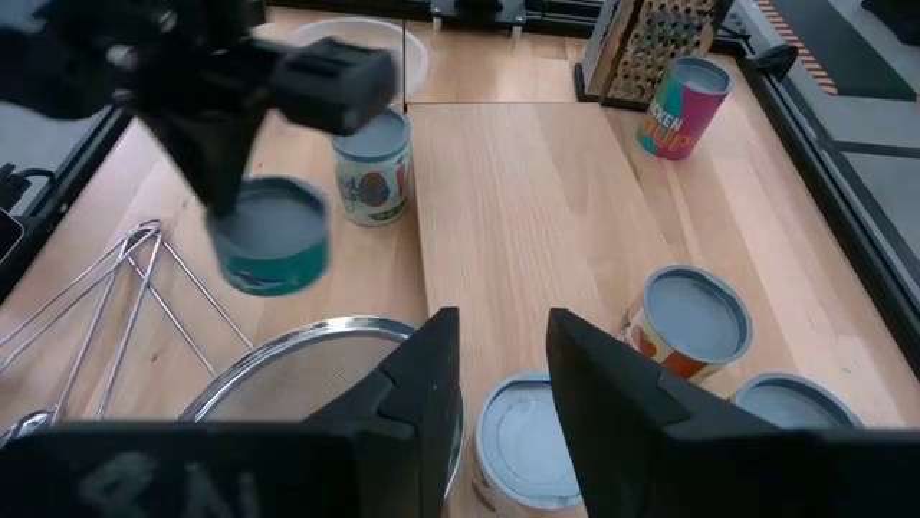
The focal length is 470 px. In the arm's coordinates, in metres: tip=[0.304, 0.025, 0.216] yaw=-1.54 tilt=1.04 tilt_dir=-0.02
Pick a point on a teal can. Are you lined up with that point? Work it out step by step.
Teal can: pixel (272, 235)
Spot straight below the gripper: below the image
Error right in the image ≈ -0.104 m
Error up in the image ≈ 0.113 m
Image right, in the arm's axes = (cos(yaw), sin(yaw)) = (cos(-1.54), sin(-1.54)) = (0.031, -1.000)
Image up, in the arm's axes = (-sin(yaw), cos(yaw)) = (1.000, 0.031)
Move = error right · image right + error up · image up = -0.104 · (0.031, -1.000) + 0.113 · (1.000, 0.031) = (0.110, 0.108) m
Goal = tip + move = (0.304, 0.025) + (0.110, 0.108) = (0.414, 0.133) m
Length of the move = √(0.110² + 0.108²) = 0.154 m
Lined up (within 0.02 m)? 0.154 ≥ 0.02, so no
